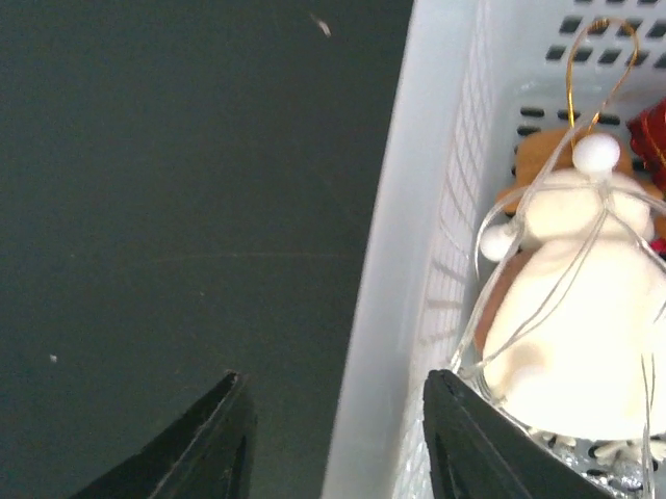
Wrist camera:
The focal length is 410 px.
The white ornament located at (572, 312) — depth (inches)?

6.0 in.

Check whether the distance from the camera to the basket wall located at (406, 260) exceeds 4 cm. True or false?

True.

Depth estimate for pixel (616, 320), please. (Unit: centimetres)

15.0 cm.

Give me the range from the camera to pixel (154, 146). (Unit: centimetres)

21.9 cm.

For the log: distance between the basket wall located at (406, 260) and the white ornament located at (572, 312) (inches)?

3.8 in.

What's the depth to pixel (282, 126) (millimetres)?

209 mm.

